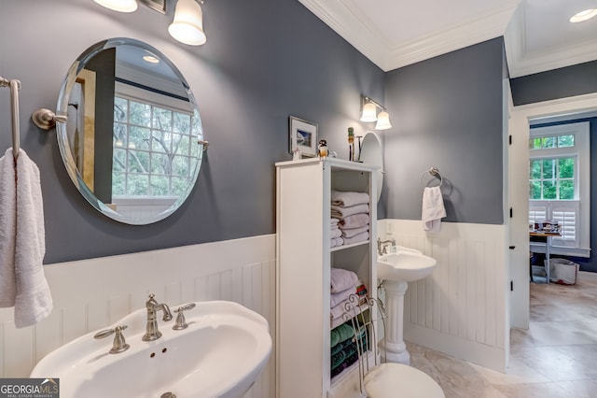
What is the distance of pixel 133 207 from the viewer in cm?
101

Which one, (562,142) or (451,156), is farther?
(562,142)

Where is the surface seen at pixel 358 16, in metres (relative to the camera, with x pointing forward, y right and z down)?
(2.04, 0.45, -1.36)

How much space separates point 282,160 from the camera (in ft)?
5.25

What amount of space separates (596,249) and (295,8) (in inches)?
217

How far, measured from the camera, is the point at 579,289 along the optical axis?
3.83m

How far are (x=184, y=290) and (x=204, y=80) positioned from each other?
0.92 m

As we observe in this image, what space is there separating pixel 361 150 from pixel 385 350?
5.29ft

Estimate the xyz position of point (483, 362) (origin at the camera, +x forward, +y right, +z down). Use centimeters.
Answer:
(215, 145, 128)

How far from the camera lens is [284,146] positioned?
1615 mm

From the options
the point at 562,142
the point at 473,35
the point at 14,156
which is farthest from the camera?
the point at 562,142

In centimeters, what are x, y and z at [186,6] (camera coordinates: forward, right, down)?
(102, -42, -71)

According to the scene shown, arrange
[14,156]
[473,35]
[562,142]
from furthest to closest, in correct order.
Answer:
[562,142] > [473,35] > [14,156]

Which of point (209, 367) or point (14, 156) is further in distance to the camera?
point (209, 367)

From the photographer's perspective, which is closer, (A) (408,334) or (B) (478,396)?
(B) (478,396)

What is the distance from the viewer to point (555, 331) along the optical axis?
8.78ft

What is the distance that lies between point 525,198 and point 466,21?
1790 millimetres

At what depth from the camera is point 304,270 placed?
1.42m

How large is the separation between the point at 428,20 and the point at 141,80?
7.03 feet

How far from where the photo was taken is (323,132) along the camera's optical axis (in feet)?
6.25

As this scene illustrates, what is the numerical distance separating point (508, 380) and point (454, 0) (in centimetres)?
271

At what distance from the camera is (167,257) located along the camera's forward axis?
1.11 meters

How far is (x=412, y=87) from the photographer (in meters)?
2.52
